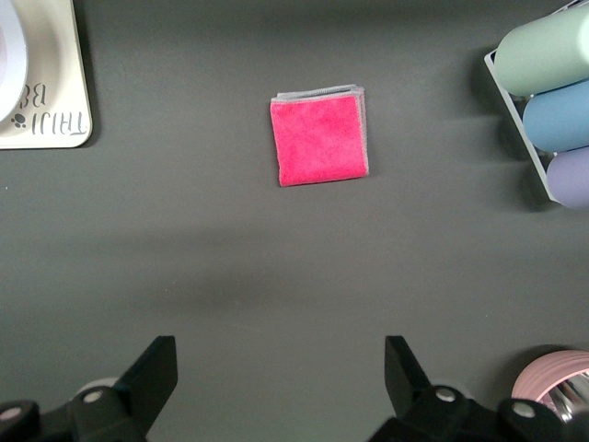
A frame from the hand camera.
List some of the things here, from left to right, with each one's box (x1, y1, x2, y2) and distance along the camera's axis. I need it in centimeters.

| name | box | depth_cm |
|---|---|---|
| beige tray | [0, 0, 92, 149] | 48.8 |
| pink folded cloth | [271, 85, 368, 186] | 46.6 |
| white rack | [484, 0, 589, 203] | 46.1 |

